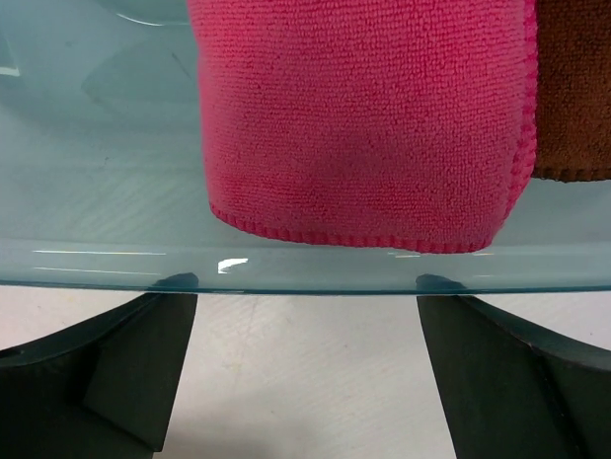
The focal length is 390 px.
I'd like to know which is nearer the camera: the surface at column 75, row 196 or the surface at column 232, row 440. -> surface at column 75, row 196
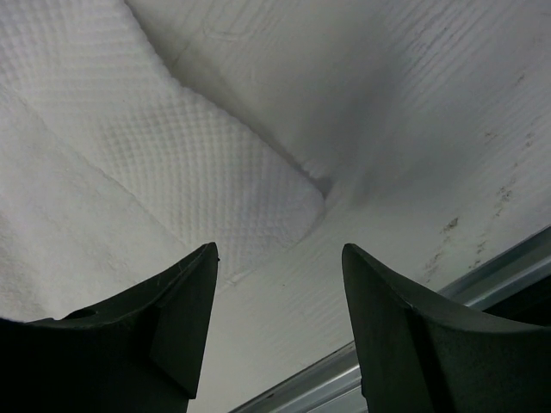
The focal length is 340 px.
I'd like to know which is nearer the camera: the surface at column 376, row 334 or the surface at column 369, row 21. -> surface at column 376, row 334
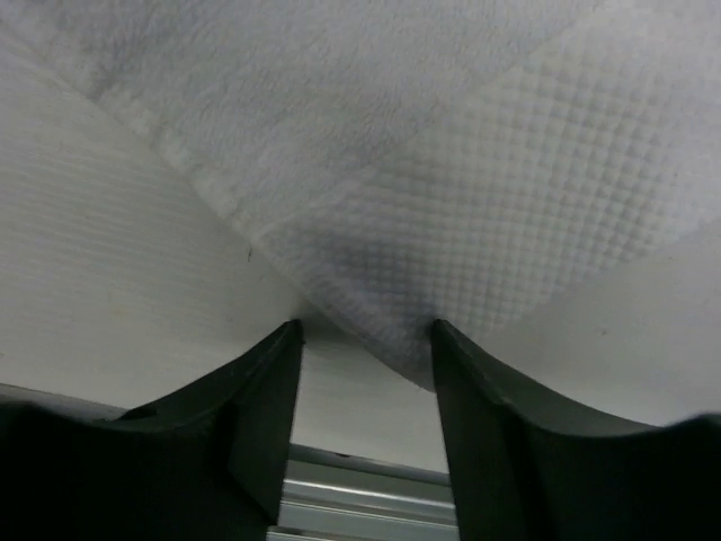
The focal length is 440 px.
I'd like to know which is nearer the camera: the surface at column 686, row 55 or the surface at column 331, row 315. -> surface at column 686, row 55
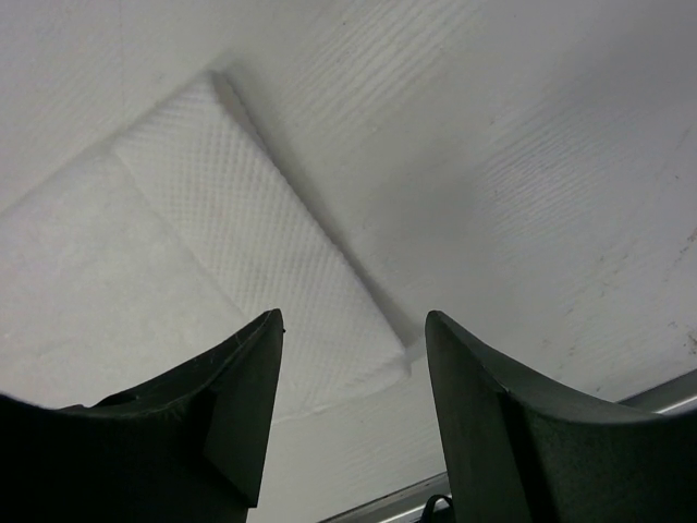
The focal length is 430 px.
I'd like to know which is nearer the camera: the surface at column 433, row 317 or the surface at column 222, row 118. -> surface at column 433, row 317
